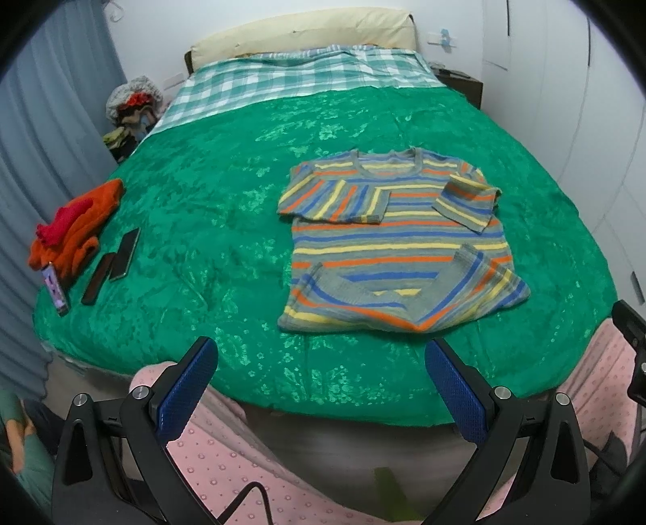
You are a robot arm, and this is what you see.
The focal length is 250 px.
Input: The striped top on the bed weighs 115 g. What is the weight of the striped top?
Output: 115 g
Input: How far is pixel (202,126) from the shiny green bedspread at (210,210) in mm? Leave out the unit.
Output: 758
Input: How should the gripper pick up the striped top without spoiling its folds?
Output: Pinch it gently through several layers and lift slowly so the sleeves stay folded in.
Input: Straight-line distance, the dark phones at (117,260) to pixel (419,177) in mm? Leave out the unit.
Output: 720
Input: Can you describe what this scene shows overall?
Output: A bed with a green cover stands in a bedroom, and a striped long-sleeved top lies on it with its sleeves folded in. An orange and red bundle of fabric and some dark phone-like objects are near the left edge of the bed. Two black gripper jaws with blue pads reach in from the bottom of the view.
Input: I want to know how far pixel (180,97) is from pixel (274,187). (in mm) Leave out the unit.
Output: 1491
